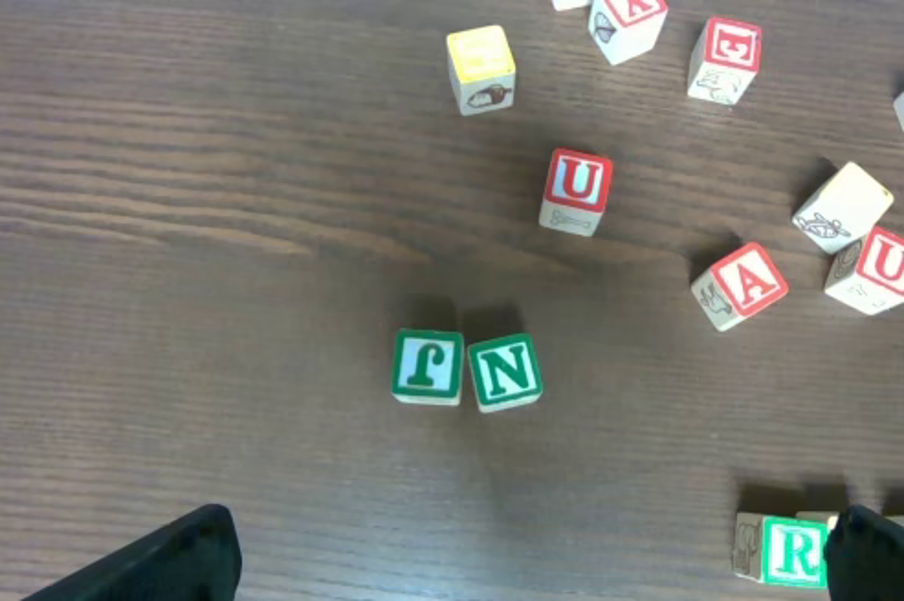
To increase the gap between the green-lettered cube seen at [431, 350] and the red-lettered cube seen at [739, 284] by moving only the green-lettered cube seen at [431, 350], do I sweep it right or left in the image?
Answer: left
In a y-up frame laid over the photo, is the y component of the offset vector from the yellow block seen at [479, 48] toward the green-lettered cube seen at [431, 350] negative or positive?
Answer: negative
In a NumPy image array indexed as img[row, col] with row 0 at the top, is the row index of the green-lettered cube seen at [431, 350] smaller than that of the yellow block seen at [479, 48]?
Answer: no
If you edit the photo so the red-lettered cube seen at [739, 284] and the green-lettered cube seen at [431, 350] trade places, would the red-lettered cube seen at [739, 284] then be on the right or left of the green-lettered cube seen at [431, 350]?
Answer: left
